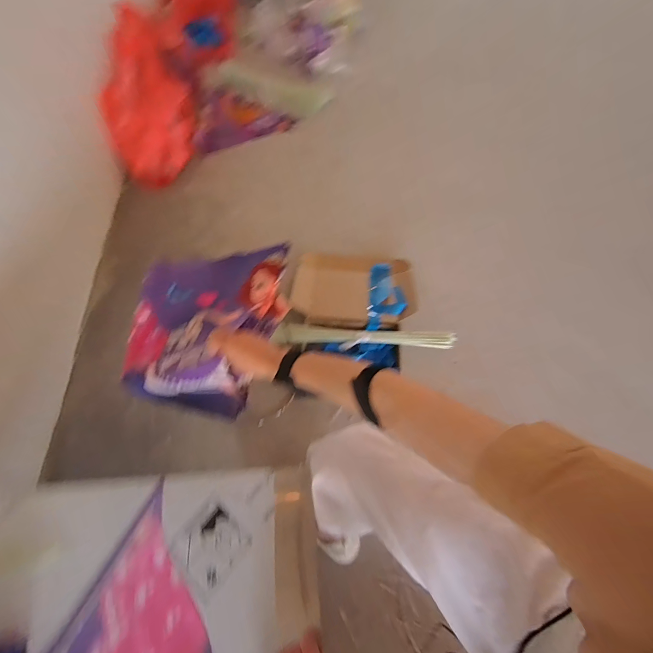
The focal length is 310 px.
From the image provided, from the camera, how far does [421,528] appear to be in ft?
1.336

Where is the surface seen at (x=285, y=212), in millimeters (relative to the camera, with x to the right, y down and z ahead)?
(-173, -485, 1300)

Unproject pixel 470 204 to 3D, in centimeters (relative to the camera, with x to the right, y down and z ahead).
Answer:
(45.0, -38.3, 95.9)

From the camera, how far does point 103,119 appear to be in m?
1.116

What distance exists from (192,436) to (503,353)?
3.570 ft

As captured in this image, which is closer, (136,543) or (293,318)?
(136,543)

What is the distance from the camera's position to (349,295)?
1339 mm

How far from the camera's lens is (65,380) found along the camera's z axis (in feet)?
3.015

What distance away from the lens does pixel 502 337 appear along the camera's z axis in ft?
3.182

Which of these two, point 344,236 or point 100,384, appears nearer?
point 100,384

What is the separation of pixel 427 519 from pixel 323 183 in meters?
1.187

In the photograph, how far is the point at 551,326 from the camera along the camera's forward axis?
84.8 centimetres

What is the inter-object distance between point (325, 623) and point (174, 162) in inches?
68.34

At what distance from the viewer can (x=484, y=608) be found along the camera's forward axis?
15.16 inches

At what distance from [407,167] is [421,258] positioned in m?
0.321

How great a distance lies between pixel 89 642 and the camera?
1.373 ft

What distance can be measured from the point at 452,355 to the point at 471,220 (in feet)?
1.501

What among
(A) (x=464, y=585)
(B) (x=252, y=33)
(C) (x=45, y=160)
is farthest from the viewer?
(B) (x=252, y=33)

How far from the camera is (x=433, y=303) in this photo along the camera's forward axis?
1.147m

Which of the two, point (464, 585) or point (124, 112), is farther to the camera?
point (124, 112)

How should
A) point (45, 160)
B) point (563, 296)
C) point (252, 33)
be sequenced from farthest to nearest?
point (252, 33), point (45, 160), point (563, 296)

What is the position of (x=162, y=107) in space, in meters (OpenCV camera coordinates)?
(-0.691, -0.921, 1.286)

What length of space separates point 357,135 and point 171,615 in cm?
134.2
